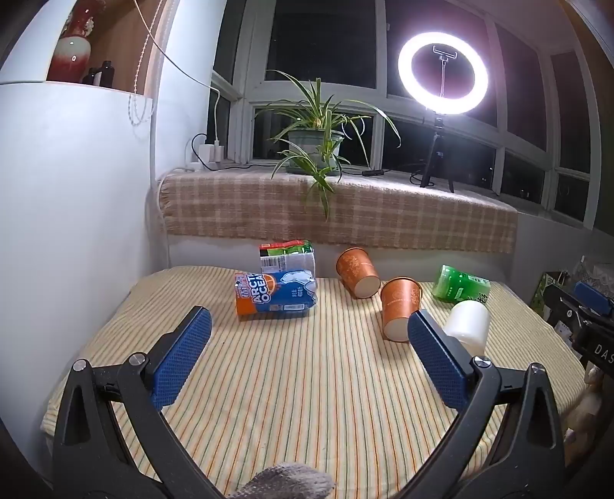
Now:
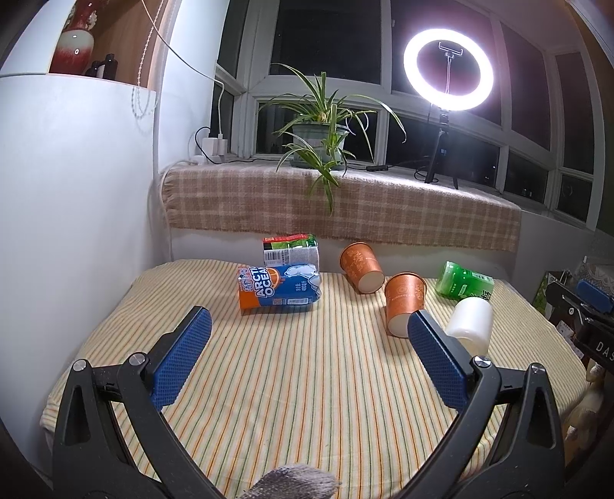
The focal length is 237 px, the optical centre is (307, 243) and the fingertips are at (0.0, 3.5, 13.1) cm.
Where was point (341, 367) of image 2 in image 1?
[338, 372]
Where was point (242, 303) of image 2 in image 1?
[239, 309]
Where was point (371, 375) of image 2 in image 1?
[368, 380]
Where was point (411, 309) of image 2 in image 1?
[407, 313]
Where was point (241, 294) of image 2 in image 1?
[238, 300]
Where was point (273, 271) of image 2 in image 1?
[270, 278]
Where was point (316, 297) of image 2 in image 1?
[312, 303]
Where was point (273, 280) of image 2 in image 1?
[270, 287]
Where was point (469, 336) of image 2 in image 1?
[465, 339]
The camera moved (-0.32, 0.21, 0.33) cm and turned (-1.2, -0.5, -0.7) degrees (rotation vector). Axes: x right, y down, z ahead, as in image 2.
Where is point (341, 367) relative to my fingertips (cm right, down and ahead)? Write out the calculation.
In image 1: (338, 372)
Lens distortion: too large to triangulate
Depth ~ 25.8 cm
Right of the camera ~ 4.1 cm
Down from the camera ~ 15.1 cm
From the fingertips = (right, down, depth) - fingertips = (4.1, 15.1, 25.8) - (0.0, 3.5, 13.1) = (4.1, 11.6, 12.7) cm
Between the fingers? no
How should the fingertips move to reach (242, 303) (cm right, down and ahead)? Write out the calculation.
In image 1: (239, 309)
Lens distortion: small
Corrected for the turn = (239, 309) rotated by (1.2, 0.5, 0.7) degrees = (241, 303)
Shift in x = 241 - 242 = -1 px, too small to triangulate
Depth ~ 32.2 cm
Right of the camera ~ -9.4 cm
Down from the camera ~ 8.5 cm
From the fingertips = (right, down, depth) - fingertips = (-9.4, 8.5, 32.2) - (0.0, 3.5, 13.1) = (-9.4, 5.0, 19.1) cm
Between the fingers? no
